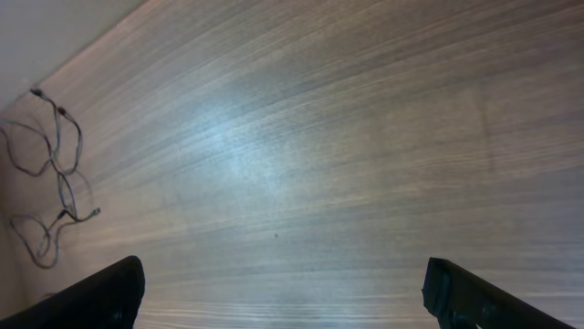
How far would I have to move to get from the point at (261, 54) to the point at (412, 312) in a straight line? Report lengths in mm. 378 mm
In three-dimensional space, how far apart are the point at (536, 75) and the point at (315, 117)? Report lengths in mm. 225 mm
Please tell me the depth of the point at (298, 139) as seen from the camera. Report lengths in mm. 390 mm
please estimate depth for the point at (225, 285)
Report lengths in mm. 477 mm
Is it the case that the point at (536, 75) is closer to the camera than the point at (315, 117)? Yes
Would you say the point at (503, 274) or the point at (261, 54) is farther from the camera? The point at (261, 54)
